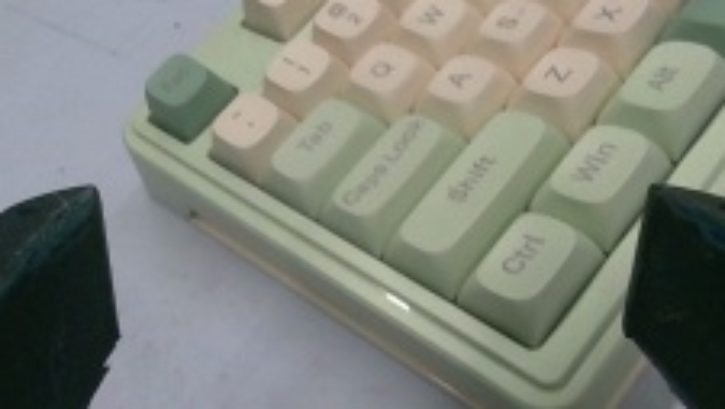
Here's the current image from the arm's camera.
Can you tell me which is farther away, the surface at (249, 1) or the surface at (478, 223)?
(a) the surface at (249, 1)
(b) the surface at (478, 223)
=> a
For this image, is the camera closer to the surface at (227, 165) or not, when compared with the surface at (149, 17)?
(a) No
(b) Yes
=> b
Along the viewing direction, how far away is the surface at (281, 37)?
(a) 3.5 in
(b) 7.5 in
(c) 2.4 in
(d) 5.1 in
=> b
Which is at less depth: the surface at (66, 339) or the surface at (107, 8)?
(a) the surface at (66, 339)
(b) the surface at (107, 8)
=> a
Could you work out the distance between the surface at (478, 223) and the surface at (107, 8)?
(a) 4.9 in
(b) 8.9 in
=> b
